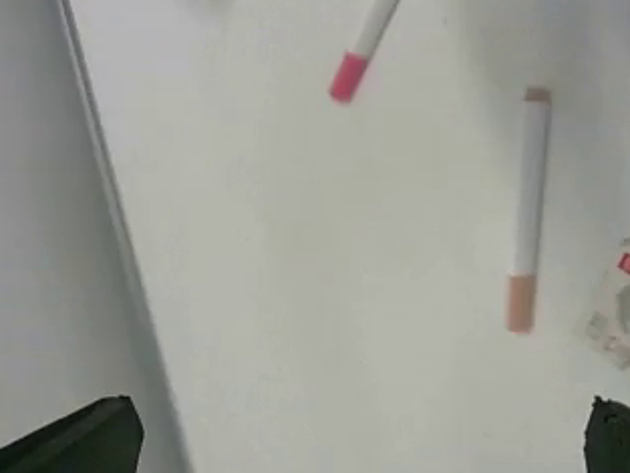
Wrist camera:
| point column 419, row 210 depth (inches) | 17.6 |
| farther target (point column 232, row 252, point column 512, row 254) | point column 232, row 252 |
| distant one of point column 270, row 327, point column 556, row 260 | point column 270, row 327 |
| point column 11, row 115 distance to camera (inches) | 28.1 |
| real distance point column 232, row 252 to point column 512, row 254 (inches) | 9.5 |
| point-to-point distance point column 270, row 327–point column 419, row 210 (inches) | 6.5 |
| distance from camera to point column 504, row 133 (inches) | 15.7 |
